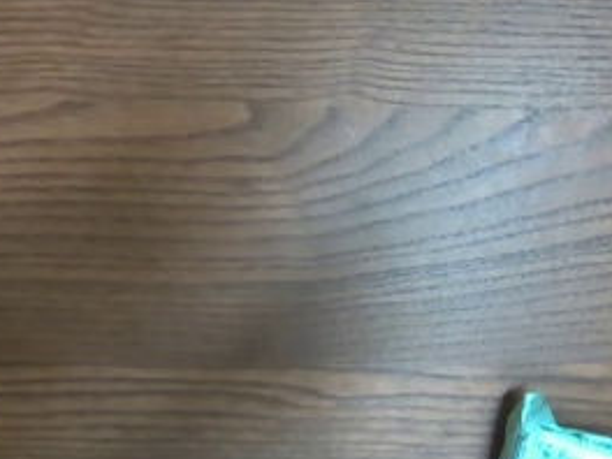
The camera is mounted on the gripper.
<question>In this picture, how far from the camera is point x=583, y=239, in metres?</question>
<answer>about 0.347 metres</answer>
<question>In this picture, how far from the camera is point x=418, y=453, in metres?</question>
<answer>about 0.348 metres</answer>
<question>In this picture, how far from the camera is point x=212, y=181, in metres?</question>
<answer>about 0.348 metres</answer>
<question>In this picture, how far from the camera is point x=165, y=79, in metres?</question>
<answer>about 0.348 metres</answer>
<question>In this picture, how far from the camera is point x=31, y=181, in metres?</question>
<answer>about 0.348 metres</answer>
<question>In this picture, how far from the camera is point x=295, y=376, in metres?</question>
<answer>about 0.348 metres</answer>
